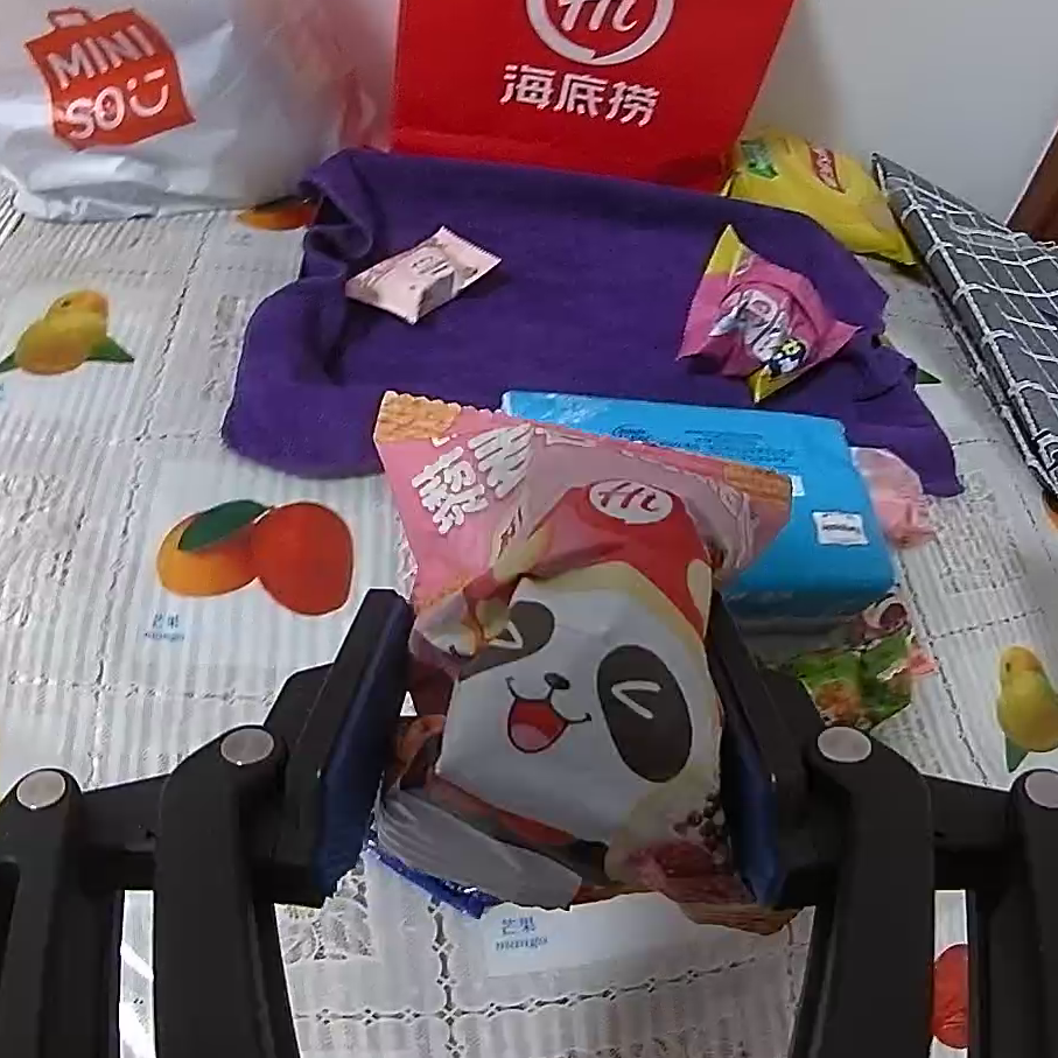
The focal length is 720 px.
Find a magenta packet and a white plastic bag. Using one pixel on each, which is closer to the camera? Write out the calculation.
Magenta packet: at (758, 317), depth: about 34.7 cm
White plastic bag: at (111, 14), depth: about 27.3 cm
Depths: 27.3 < 34.7
Answer: white plastic bag
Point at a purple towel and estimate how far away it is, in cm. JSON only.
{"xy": [554, 306], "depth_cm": 39.9}
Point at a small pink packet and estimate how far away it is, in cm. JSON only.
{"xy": [420, 277], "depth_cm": 36.5}
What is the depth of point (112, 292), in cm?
34.8
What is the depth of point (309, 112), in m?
0.39
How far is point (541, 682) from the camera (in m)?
0.08
